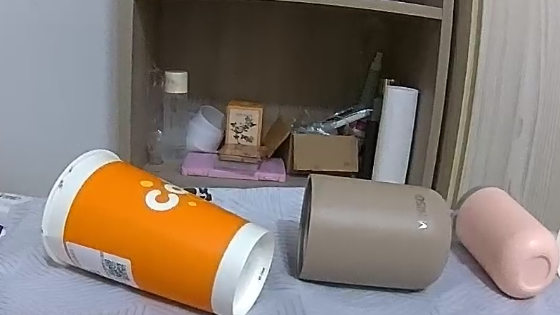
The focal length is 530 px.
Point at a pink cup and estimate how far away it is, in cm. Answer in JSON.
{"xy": [516, 249], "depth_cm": 34.4}
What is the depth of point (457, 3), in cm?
68.0
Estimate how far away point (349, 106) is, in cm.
102.3
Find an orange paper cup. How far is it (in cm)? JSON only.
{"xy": [114, 221], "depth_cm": 32.7}
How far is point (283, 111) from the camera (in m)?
1.039
